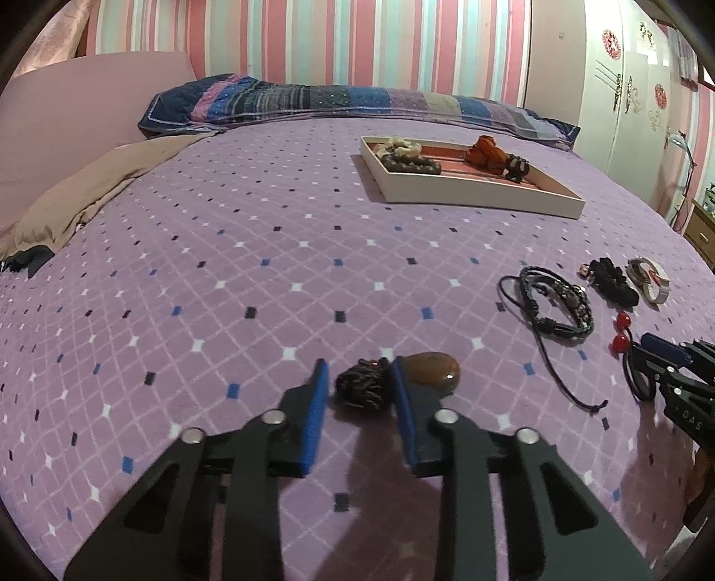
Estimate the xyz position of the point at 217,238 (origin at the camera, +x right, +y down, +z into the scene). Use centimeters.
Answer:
(-12.6, -4.9, 22.1)

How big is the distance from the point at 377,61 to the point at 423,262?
1.735 meters

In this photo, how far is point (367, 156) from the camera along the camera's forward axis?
0.378 metres

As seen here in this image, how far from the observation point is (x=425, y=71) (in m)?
1.287

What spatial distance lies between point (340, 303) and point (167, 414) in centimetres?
11.9

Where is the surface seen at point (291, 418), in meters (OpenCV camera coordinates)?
(-0.021, 0.040, 0.079)

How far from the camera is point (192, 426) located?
102 mm

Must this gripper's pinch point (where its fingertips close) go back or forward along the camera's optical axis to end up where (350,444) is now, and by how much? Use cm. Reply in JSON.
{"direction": "back", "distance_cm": 2.5}

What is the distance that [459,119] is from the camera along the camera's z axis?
38.20 inches

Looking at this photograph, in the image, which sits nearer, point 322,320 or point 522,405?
point 522,405

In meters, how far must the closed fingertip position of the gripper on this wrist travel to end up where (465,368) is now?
0.058

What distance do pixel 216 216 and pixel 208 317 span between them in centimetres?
15.3

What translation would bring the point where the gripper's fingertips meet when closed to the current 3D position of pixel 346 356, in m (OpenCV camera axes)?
(-0.005, -0.002, 0.009)

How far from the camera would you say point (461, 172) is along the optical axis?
0.407 metres

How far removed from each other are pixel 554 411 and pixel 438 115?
120.0 cm

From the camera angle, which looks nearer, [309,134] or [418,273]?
[418,273]

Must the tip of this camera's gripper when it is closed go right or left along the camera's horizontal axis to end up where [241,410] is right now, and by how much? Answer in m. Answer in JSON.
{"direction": "left", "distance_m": 0.054}

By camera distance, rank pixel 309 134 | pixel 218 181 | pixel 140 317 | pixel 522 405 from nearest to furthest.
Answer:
1. pixel 522 405
2. pixel 140 317
3. pixel 218 181
4. pixel 309 134

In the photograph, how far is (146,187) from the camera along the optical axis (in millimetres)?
386

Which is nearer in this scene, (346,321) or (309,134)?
(346,321)

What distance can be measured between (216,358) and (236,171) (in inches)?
14.48

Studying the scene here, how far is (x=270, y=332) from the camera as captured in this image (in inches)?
5.79

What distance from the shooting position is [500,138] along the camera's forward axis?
2.873 feet

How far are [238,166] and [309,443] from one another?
0.469m

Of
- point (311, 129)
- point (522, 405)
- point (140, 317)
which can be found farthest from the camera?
point (311, 129)

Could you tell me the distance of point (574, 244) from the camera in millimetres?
255

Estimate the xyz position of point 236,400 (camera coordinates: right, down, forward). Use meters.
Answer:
(-0.058, 0.051, 0.115)
